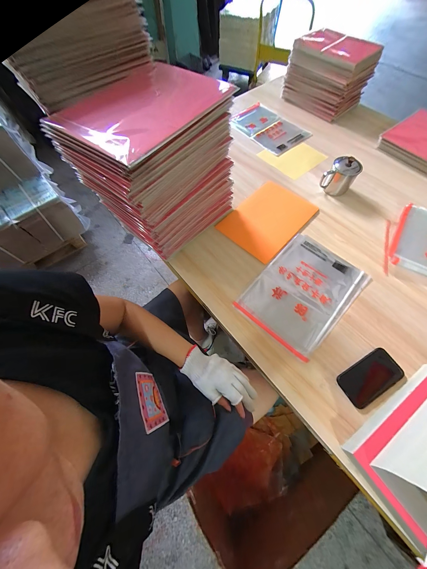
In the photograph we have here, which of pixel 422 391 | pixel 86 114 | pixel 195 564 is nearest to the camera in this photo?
pixel 86 114

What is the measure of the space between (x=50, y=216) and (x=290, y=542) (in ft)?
6.908

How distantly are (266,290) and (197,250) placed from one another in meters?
0.244

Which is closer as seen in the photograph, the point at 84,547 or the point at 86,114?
the point at 84,547

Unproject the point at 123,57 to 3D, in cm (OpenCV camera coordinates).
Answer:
(-23.5, -59.5, 54.7)

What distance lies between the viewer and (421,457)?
0.343 meters

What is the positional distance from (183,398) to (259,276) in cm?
38.4

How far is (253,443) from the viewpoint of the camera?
1038mm

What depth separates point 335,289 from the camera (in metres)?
0.598

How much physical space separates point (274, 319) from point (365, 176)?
613mm

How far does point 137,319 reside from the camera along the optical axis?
1.462ft

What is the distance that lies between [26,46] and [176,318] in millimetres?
750

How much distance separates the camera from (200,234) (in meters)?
0.658

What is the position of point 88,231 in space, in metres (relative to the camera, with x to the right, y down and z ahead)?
(-0.992, -0.416, 1.652)

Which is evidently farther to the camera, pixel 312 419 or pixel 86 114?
pixel 312 419

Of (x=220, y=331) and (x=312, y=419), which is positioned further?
(x=220, y=331)

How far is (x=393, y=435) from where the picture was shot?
41.2cm

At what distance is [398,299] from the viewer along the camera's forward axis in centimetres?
58.7

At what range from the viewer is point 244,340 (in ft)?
1.789

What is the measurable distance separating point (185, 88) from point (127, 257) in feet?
4.281

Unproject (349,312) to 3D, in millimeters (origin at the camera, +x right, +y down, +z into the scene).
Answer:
(372, 77, 571)

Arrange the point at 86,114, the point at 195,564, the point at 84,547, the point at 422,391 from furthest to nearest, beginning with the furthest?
the point at 195,564
the point at 422,391
the point at 86,114
the point at 84,547

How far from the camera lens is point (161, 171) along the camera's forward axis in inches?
15.76
